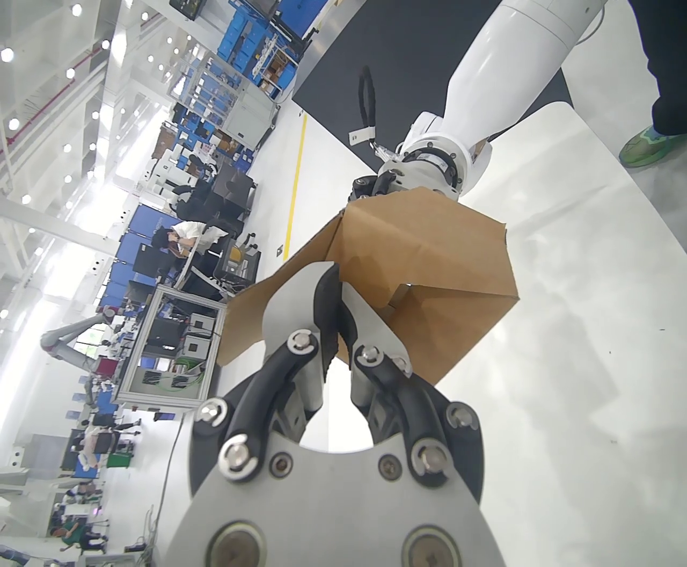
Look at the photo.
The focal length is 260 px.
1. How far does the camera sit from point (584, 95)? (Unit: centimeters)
96.6 centimeters
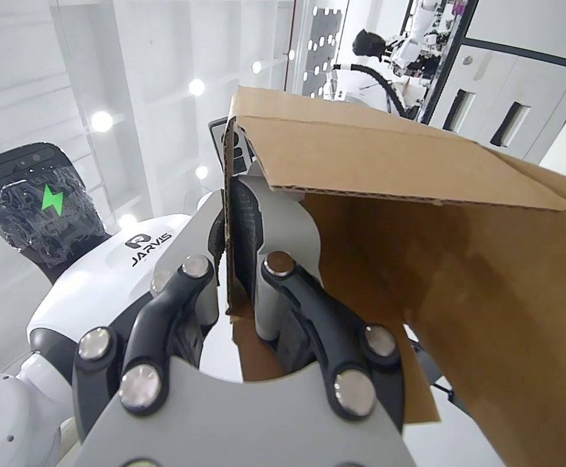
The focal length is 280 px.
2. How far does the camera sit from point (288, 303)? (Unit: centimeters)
8.1 centimeters
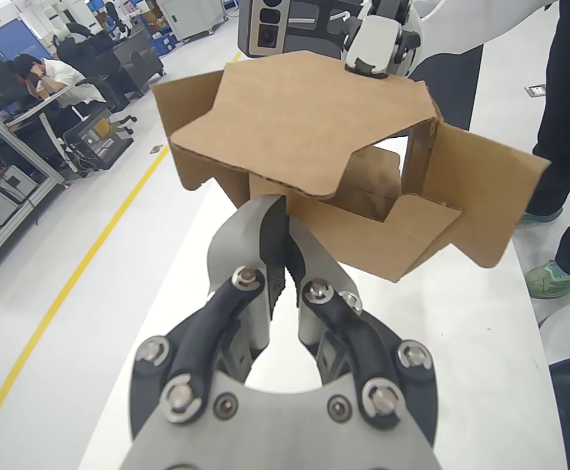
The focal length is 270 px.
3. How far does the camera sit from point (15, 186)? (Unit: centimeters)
222.4 centimeters
